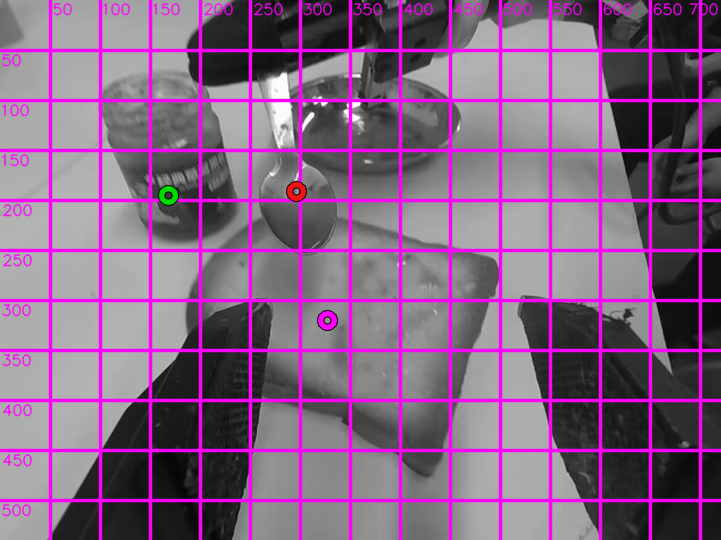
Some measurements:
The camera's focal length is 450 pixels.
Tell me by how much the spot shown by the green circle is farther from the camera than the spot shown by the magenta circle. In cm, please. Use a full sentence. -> Along the viewing axis, the spot shown by the green circle lies beyond the spot shown by the magenta circle by 4.1 cm.
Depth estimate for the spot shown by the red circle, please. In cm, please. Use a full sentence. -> From where the picture was taken, the spot shown by the red circle is about 17.2 cm away.
